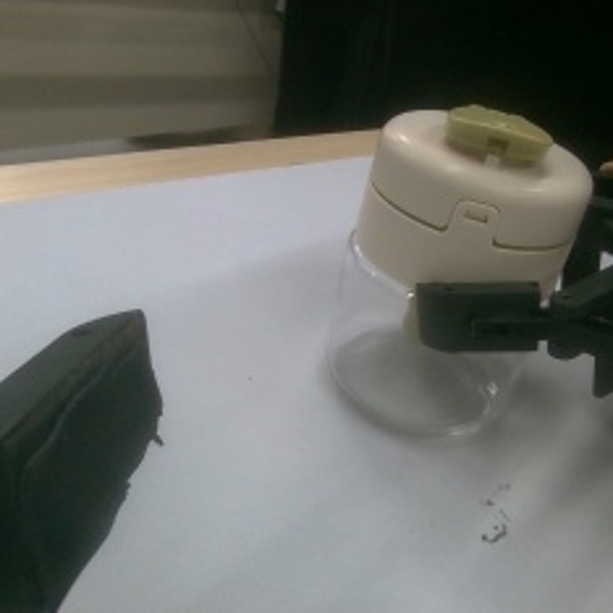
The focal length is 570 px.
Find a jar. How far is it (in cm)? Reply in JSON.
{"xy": [478, 189], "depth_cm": 17.6}
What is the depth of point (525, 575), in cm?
19.3
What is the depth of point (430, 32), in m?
1.115
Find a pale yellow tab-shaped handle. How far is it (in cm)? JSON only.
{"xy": [485, 132], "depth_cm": 17.5}
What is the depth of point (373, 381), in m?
0.229
